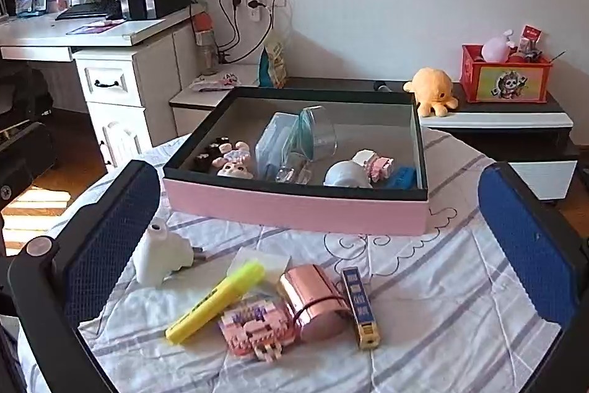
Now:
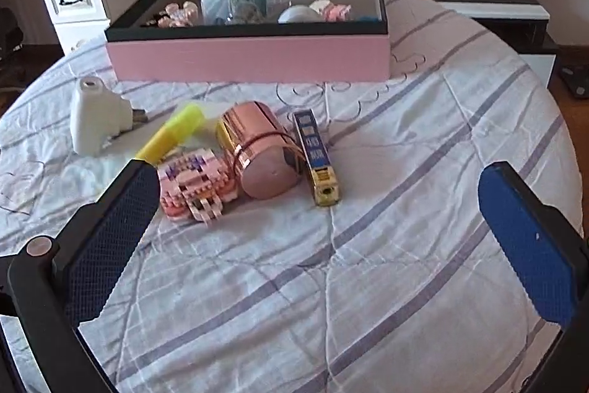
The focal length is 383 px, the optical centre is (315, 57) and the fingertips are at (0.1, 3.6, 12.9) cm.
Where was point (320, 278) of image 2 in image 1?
out of view
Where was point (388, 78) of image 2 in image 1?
[423, 233]
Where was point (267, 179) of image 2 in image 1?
[321, 330]
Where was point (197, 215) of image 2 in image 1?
[260, 356]
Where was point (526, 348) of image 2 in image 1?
out of view
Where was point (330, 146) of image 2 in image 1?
[372, 299]
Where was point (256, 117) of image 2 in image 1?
[314, 281]
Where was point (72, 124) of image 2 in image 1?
[138, 260]
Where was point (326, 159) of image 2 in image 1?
[370, 314]
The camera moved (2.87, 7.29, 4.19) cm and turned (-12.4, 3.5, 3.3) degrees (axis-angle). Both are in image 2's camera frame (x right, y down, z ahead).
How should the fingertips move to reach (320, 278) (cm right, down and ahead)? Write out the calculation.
In image 1: out of view, so can't triangulate
Depth by eye ≈ 17.9 cm
Right of the camera ≈ 0.2 cm
Down from the camera ≈ 11.7 cm
Offset = (right, down, depth) - fingertips = (0.2, 11.7, 17.9) - (0.1, 3.6, 12.9) = (0.1, 8.1, 5.0) cm
Is that point where the fingertips would close? no
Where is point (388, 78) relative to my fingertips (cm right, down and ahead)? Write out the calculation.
In image 1: (423, 233)
Lens distortion: too large to triangulate
Depth by eye ≈ 33.7 cm
Right of the camera = (x - centre x) * depth / focal length = (388 - 315) * 33.7 / 383 = 6.4 cm
Down from the camera = (y - centre y) * depth / focal length = (78 - 57) * 33.7 / 383 = 1.8 cm
Offset = (right, down, depth) - fingertips = (6.4, 1.8, 33.7) - (0.1, 3.6, 12.9) = (6.3, -1.8, 20.8) cm
Is that point where the fingertips would close? no
